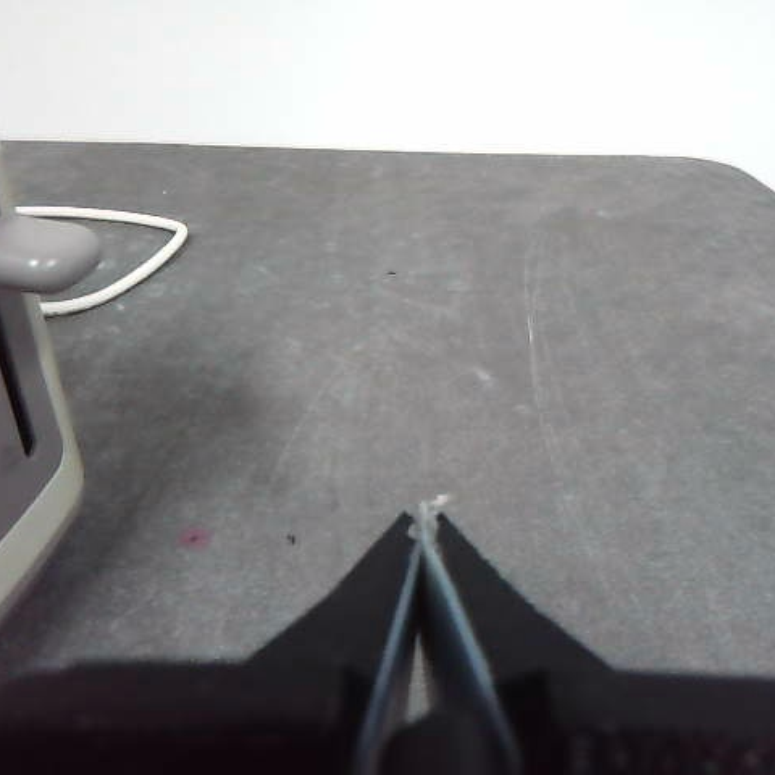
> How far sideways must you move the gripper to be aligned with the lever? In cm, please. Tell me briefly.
About 10.6 cm left, I think.
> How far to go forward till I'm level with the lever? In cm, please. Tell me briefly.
Something like 7.2 cm.
